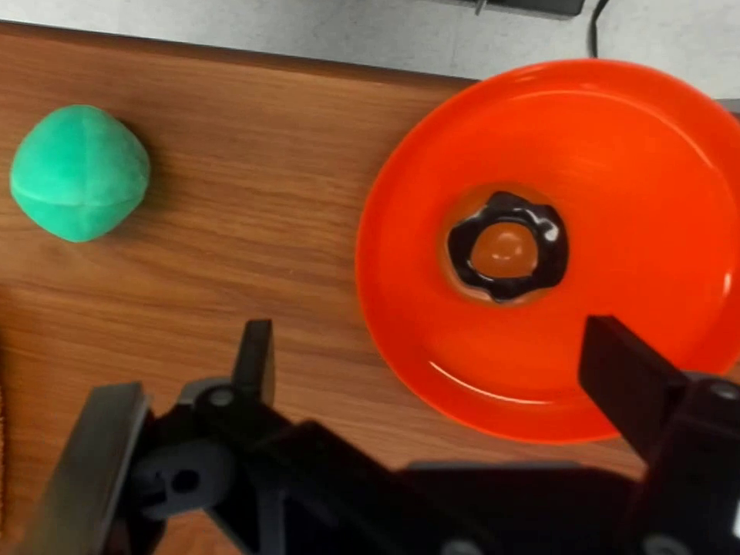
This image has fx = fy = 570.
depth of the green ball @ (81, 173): 24.3 cm.
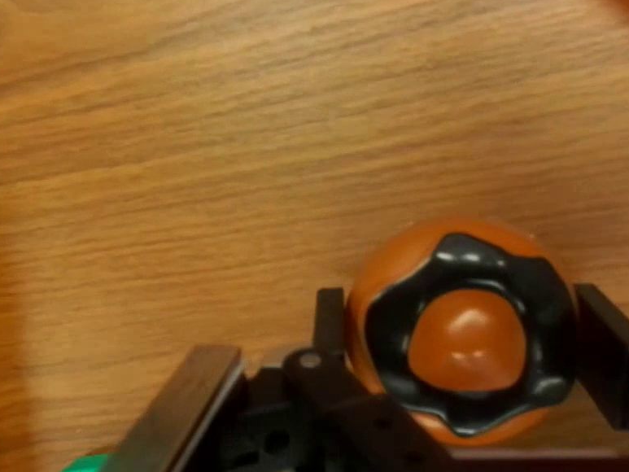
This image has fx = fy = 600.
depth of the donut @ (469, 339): 13.5 cm.
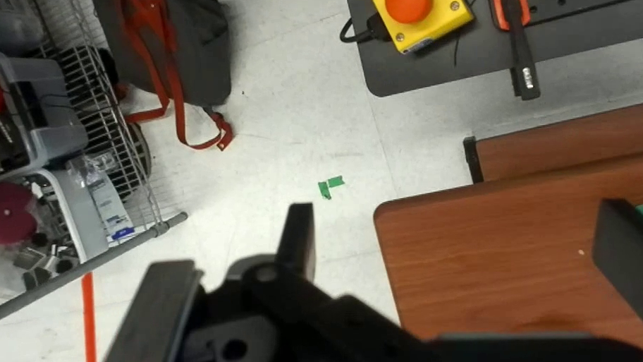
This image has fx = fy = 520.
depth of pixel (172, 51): 125.2 cm.
